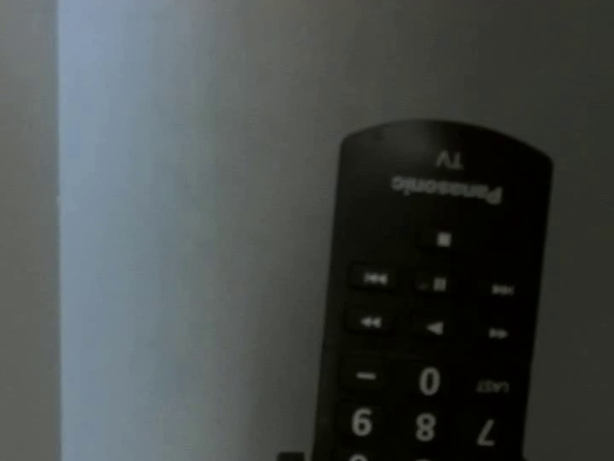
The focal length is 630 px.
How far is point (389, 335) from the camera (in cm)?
13.5
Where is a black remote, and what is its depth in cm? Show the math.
Pixel: (424, 360)
Opposite edges: (321, 351), (529, 373)
Apparent size = √((529 − 321)² + (373 − 351)²) = 209 px
Actual size ≈ 4.6 cm
Depth = focal length × actual size ÷ apparent size = 630 × 4.6 ÷ 209 = 13.9 cm
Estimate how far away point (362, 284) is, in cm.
13.5
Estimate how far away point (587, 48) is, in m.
0.196
